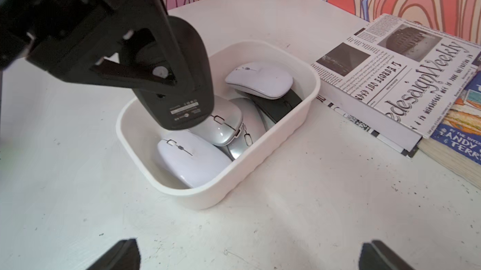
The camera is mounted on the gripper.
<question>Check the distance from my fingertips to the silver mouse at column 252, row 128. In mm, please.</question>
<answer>220 millimetres</answer>
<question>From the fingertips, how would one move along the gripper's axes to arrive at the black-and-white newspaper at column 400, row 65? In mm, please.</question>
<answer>right by 228 millimetres / up by 1 millimetre / forward by 300 millimetres</answer>
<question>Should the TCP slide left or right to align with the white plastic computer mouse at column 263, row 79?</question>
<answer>right</answer>
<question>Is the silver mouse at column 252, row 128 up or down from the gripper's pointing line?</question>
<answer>down</answer>
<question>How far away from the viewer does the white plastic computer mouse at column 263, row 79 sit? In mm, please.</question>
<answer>343 millimetres</answer>
